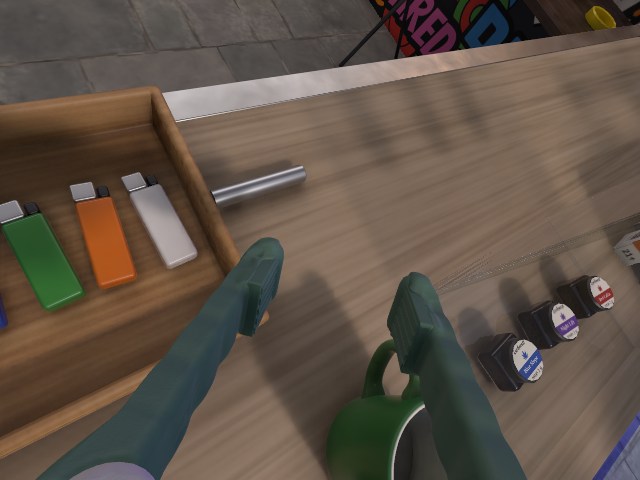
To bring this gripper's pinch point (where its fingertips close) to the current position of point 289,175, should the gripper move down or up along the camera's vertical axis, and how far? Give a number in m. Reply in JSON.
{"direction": "up", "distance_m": 0.081}

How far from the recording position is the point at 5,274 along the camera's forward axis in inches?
8.90

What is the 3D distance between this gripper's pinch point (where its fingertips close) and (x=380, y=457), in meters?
0.097

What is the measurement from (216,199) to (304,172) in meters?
0.085

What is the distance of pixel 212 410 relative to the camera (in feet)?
0.808

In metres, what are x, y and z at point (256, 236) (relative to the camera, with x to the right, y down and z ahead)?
(-0.054, -0.003, 0.304)

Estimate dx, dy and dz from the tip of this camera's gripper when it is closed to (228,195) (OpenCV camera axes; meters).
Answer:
(-0.083, -0.059, 0.116)

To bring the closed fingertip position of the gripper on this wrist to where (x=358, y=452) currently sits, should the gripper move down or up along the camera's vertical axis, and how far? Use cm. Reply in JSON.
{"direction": "down", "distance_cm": 10.4}

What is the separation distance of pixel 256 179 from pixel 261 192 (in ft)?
0.039

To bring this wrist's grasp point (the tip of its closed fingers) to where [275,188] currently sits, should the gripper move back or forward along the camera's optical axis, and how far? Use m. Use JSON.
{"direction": "forward", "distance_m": 0.140}

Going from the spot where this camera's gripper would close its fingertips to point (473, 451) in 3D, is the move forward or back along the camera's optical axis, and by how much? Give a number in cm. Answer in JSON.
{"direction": "back", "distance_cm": 8.4}

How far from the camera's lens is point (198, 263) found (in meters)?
0.271

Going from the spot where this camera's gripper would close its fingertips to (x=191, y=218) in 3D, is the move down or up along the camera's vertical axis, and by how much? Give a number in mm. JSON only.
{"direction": "up", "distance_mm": 40}

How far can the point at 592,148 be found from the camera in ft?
1.823

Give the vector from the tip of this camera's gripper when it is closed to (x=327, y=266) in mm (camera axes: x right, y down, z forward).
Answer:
(-2, 1, 143)

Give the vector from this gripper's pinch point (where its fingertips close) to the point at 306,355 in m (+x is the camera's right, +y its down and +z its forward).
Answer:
(-0.019, 0.069, 0.108)

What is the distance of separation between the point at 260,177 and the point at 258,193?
0.014 metres

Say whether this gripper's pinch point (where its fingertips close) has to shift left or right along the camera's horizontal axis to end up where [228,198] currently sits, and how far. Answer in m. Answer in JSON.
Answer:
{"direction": "left", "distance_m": 0.084}

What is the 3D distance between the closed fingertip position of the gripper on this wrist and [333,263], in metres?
0.146

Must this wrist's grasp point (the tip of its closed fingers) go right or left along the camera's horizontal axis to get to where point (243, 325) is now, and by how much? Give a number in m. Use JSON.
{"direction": "left", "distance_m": 0.039}
